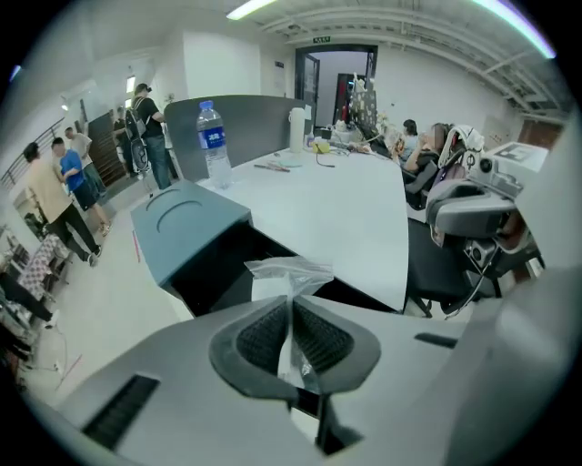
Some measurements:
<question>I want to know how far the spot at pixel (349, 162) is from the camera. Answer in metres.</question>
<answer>0.586 m, roughly.</answer>
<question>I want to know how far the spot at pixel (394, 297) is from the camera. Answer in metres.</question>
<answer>0.171 m, roughly.</answer>
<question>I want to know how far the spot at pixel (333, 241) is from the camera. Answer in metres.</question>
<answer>0.249 m, roughly.</answer>
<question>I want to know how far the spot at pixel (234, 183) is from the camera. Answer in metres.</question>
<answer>0.394 m, roughly.</answer>
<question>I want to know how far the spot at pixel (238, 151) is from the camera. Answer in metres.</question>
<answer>0.455 m, roughly.</answer>
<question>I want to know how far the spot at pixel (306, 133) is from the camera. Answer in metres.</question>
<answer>0.723 m, roughly.</answer>
